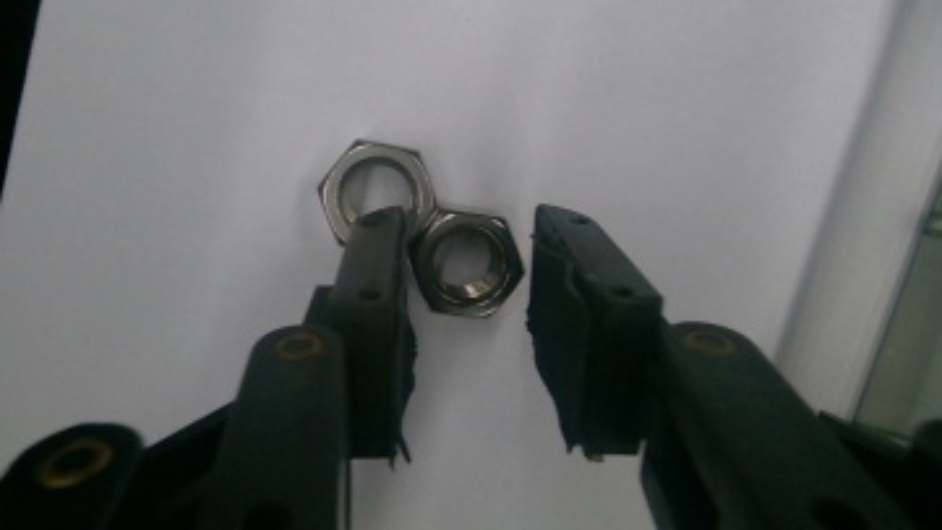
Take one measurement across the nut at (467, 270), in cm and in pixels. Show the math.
Actual size: about 1.7 cm
Edge pixels: (467, 212), (467, 314)
Size in pixels = 314 - 212 = 102 px
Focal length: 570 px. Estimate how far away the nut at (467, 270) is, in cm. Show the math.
Distance = focal length * actual size / size in pixels = 570 * 1.7 / 102 = 9.5 cm
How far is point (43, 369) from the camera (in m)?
0.120
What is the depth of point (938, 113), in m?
0.122
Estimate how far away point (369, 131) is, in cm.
11.7
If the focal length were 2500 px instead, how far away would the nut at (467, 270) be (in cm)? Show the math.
Distance = focal length * actual size / size in pixels = 2500 * 1.7 / 102 = 41.7 cm
